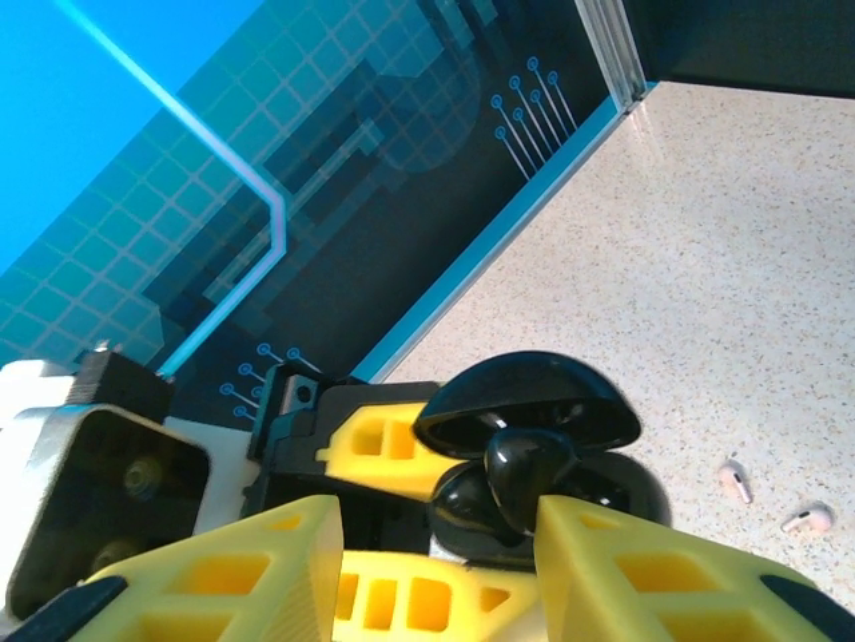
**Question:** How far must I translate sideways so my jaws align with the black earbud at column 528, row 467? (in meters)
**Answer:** Right: 0.016 meters

